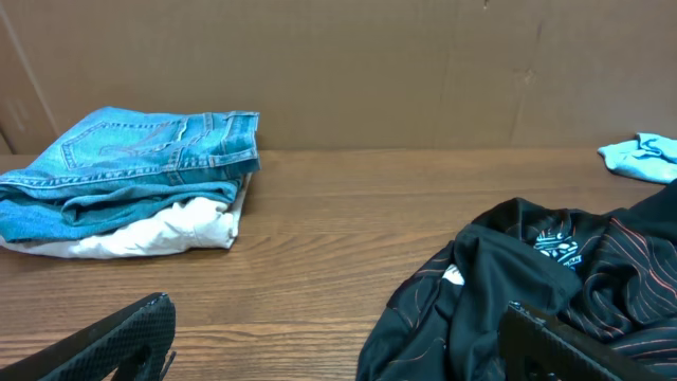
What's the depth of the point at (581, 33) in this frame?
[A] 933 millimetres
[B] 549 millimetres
B
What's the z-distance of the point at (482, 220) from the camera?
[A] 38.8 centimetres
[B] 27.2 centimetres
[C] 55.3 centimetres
A
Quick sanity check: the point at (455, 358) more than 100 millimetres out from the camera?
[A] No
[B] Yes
B
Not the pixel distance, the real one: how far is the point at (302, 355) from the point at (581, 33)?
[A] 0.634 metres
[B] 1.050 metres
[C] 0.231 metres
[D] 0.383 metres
A
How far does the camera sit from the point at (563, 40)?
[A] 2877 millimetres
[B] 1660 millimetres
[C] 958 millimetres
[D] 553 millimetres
D
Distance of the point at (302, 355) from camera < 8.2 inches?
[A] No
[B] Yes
A
